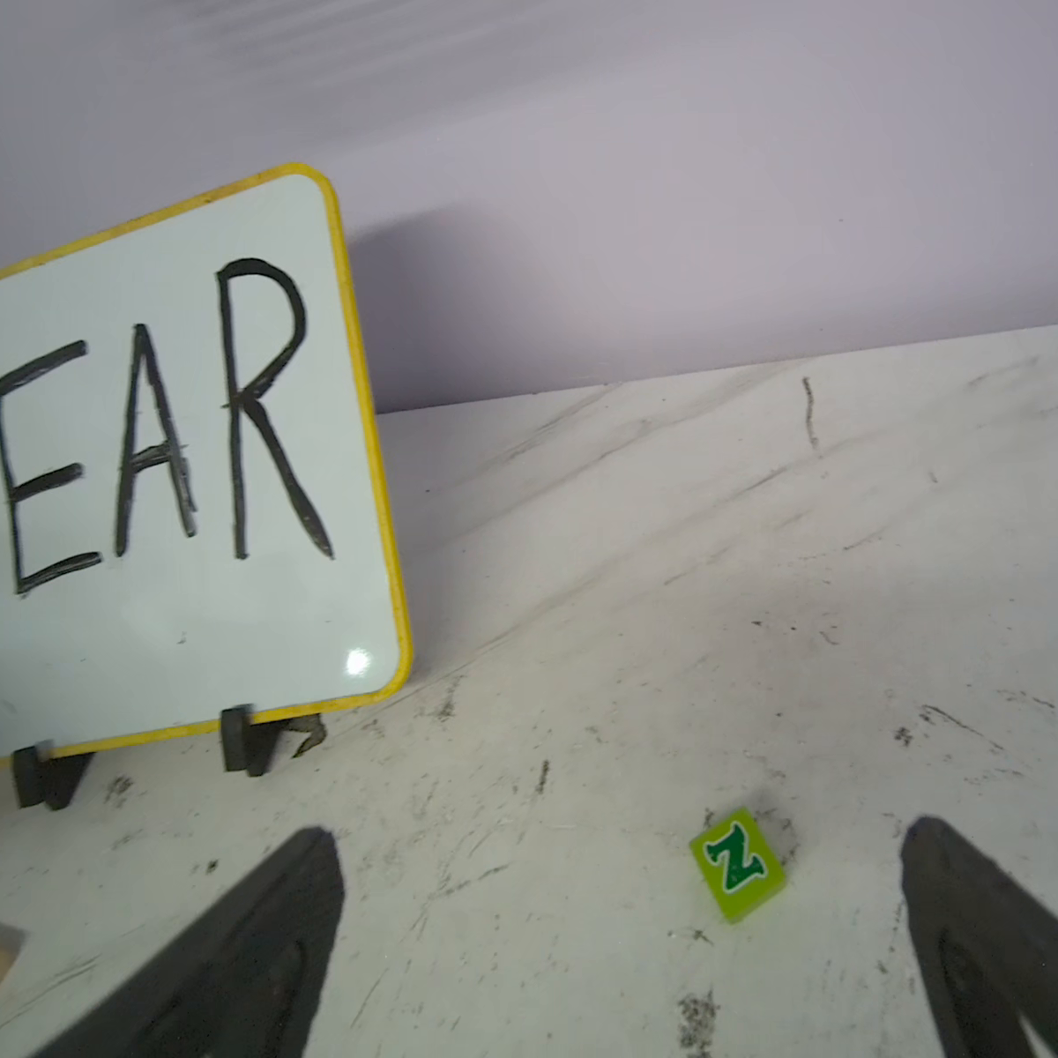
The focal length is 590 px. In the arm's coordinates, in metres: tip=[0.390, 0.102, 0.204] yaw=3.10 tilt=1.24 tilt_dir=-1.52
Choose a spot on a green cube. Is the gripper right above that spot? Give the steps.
Green cube: pixel (744, 875)
Going straight down, the gripper lands at: (741, 1018)
Gap right in the picture ≈ 0.009 m
Gap up in the picture ≈ 0.039 m
Picture right, in the arm's axes = (cos(yaw), sin(yaw)) = (cos(3.10), sin(3.10)) = (-0.999, 0.042)
Picture up, in the arm's axes = (-sin(yaw), cos(yaw)) = (-0.042, -0.999)
Move = gap right · picture right + gap up · picture up = 0.009 · (-0.999, 0.042) + 0.039 · (-0.042, -0.999) = (-0.011, -0.039) m
New position = tip + move = (0.390, 0.102) + (-0.011, -0.039) = (0.379, 0.063) m
Distance to move = √((-0.011)² + (-0.039)²) = 0.041 m
Lined up (within 0.02 m)? 0.041 ≥ 0.02, so no
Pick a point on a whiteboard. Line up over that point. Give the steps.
Whiteboard: pixel (151, 570)
Going straight down, the gripper lands at: (741, 1018)
Gap right in the picture ≈ -0.303 m
Gap up in the picture ≈ 0.187 m
Picture right, in the arm's axes = (cos(yaw), sin(yaw)) = (cos(3.10), sin(3.10)) = (-0.999, 0.042)
Picture up, in the arm's axes = (-sin(yaw), cos(yaw)) = (-0.042, -0.999)
Move = gap right · picture right + gap up · picture up = -0.303 · (-0.999, 0.042) + 0.187 · (-0.042, -0.999) = (0.295, -0.200) m
New position = tip + move = (0.390, 0.102) + (0.295, -0.200) = (0.685, -0.098) m
Distance to move = √(0.295² + (-0.200)²) = 0.356 m
Lined up before the move (within 0.02 m)? 0.356 ≥ 0.02, so no
